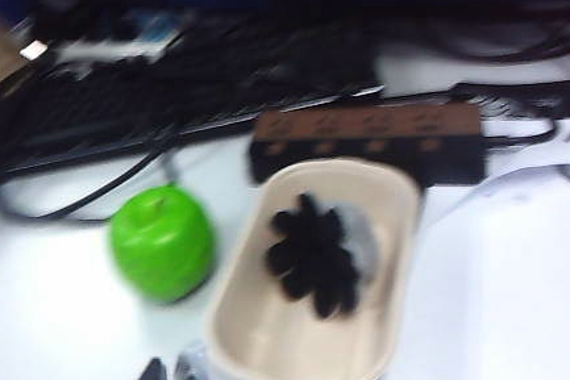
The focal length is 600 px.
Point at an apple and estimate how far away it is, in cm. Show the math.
Position in the image: (161, 234)
Opposite edges: (138, 194), (187, 292)
Apparent span = √((187 − 138)² + (292 − 194)²) = 110 px
Physical span ≈ 8.0 cm
Distance from the camera = focal length × physical span ÷ apparent span = 600 × 8.0 ÷ 110 = 43.6 cm
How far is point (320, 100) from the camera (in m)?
0.560
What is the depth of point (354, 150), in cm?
49.3
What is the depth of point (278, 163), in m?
0.509
